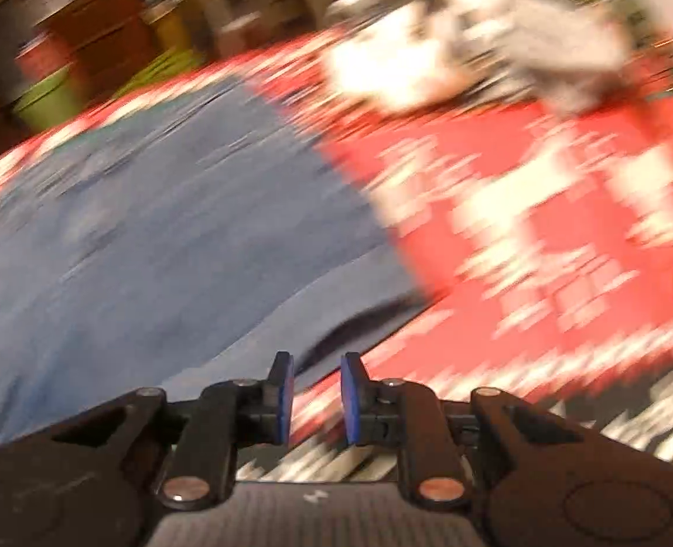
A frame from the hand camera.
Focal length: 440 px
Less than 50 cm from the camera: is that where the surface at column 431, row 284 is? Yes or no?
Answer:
yes
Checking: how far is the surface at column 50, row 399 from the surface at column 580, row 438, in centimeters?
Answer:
It's about 29 cm.
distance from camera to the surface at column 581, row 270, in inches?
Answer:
Roughly 9 in from the viewpoint.
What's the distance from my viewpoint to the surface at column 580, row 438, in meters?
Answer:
Approximately 0.07 m.
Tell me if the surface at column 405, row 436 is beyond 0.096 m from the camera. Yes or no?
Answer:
no
